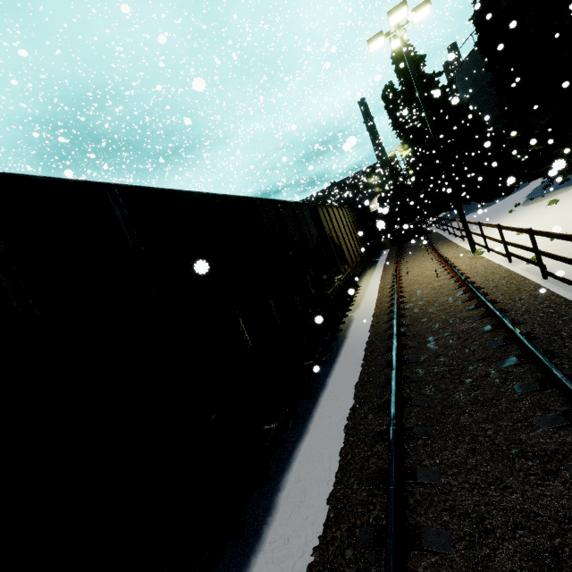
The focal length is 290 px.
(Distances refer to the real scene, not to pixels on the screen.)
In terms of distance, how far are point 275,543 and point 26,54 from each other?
30.9 ft

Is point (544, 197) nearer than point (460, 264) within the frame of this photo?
No

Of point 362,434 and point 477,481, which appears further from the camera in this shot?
point 362,434

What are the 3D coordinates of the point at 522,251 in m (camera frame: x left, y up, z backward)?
(-8.24, 1.20, -9.97)

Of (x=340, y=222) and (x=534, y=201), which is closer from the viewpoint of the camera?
(x=340, y=222)

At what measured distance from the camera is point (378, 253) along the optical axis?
26531mm

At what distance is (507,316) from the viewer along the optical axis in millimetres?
5945

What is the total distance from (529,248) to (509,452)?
6910mm

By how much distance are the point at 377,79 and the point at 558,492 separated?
10.1 meters

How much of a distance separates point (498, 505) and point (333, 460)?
200cm

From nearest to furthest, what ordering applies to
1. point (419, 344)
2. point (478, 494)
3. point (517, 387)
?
1. point (478, 494)
2. point (517, 387)
3. point (419, 344)

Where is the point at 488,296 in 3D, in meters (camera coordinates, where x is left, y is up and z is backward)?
(-5.19, -0.26, -7.33)

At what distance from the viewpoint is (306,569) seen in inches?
114

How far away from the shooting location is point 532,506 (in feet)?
8.41

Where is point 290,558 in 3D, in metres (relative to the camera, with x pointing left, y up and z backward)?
(-0.04, -2.86, -3.01)

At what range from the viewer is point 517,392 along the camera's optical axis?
3.90 metres

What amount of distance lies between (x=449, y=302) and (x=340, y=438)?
5466 mm

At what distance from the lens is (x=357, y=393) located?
5574 millimetres

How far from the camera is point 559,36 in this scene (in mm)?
14352

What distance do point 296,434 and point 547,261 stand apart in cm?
882

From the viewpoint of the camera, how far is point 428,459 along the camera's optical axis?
3.43 m

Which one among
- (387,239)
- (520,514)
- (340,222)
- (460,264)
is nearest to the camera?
(520,514)

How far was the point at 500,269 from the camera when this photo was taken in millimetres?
9258
